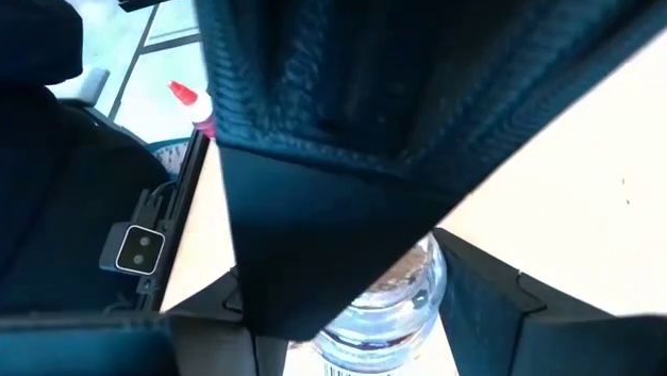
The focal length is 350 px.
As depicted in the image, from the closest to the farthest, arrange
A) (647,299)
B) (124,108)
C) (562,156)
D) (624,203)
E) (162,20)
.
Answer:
1. (647,299)
2. (624,203)
3. (562,156)
4. (124,108)
5. (162,20)

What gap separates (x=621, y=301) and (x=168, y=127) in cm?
194.8

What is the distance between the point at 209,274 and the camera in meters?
0.348

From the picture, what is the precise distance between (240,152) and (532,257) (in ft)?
0.863

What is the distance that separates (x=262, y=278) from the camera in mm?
53

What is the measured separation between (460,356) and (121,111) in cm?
239.6

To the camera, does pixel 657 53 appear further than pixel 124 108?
No

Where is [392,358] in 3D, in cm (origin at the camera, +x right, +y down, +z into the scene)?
(1.4, 4.0, 8.2)

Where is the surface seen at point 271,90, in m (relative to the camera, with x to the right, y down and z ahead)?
(-0.007, -0.010, 0.037)

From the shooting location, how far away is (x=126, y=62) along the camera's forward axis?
2226mm

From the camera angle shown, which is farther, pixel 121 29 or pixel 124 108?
pixel 121 29

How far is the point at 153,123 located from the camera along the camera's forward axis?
6.147ft

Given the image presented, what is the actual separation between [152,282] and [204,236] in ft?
0.231

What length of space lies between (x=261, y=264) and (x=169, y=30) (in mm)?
2579

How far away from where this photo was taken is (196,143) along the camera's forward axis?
42.2 centimetres

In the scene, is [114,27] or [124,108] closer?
[124,108]

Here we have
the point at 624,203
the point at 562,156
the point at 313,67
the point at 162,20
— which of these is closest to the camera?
the point at 313,67

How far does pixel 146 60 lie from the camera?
7.088 ft

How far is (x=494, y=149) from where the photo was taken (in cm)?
3.8

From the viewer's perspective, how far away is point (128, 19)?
8.033ft

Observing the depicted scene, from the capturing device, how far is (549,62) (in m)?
0.032

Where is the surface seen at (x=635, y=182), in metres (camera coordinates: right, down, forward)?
(0.211, -0.004, 0.240)

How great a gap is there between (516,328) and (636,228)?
240 millimetres
